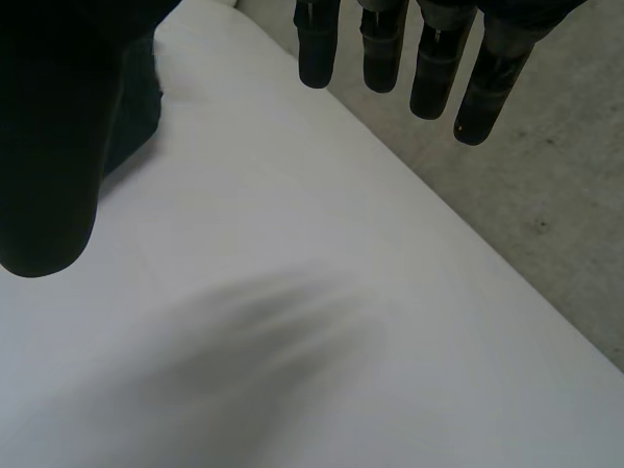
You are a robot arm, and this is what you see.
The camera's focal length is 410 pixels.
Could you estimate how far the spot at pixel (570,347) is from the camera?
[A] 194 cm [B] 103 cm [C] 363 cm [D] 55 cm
[D]
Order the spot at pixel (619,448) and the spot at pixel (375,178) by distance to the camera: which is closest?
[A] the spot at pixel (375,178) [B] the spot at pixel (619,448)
[B]
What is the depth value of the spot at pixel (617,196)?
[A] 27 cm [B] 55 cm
[B]
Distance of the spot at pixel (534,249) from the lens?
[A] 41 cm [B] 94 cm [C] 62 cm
[C]
